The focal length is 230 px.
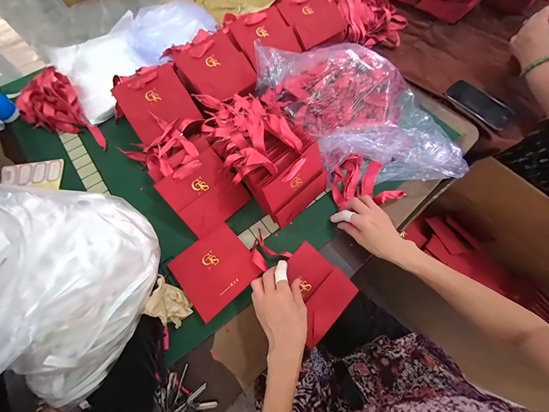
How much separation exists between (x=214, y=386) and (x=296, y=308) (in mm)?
213

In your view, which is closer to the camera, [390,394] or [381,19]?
[390,394]

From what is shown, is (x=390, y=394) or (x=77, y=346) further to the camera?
(x=390, y=394)

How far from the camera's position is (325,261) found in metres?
0.452

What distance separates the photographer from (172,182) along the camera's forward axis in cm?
46.1

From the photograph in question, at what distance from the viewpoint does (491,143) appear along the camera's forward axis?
0.560 m

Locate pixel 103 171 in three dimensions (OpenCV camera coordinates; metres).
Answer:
(-0.396, -0.081, 0.542)

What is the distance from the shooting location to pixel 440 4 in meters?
0.706

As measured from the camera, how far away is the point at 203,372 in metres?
0.414

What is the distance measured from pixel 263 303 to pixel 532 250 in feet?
2.773

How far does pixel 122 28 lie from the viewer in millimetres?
599

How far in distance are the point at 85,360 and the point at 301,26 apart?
0.789m

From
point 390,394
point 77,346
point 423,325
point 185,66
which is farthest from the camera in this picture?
point 423,325

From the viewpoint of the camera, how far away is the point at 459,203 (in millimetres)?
784

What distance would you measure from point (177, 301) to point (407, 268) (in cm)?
41.3

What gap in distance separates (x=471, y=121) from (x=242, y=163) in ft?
1.900

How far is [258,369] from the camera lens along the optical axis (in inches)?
16.21

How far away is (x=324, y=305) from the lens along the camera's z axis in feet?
1.453

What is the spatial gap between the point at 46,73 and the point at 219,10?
0.526 meters

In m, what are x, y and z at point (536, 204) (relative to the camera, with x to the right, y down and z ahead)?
(0.696, -0.005, 0.620)

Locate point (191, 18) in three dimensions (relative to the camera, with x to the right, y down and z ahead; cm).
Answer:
(-23.5, -52.8, 66.0)

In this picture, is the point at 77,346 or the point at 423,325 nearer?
the point at 77,346

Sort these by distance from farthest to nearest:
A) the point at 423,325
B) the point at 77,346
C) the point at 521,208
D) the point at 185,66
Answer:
the point at 423,325 > the point at 521,208 > the point at 185,66 > the point at 77,346
